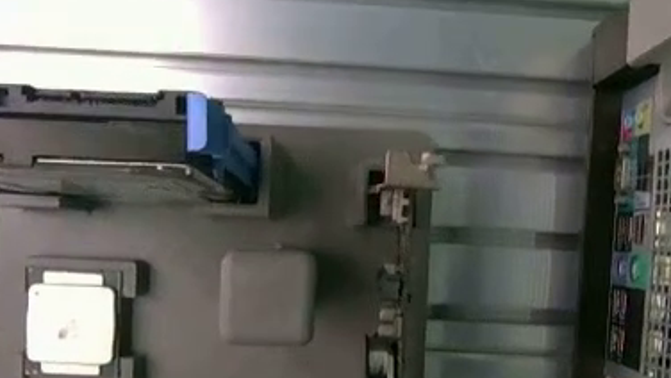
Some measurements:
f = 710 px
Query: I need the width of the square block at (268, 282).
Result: It measures about 28 mm.
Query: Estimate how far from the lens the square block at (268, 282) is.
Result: It's roughly 215 mm from the lens.
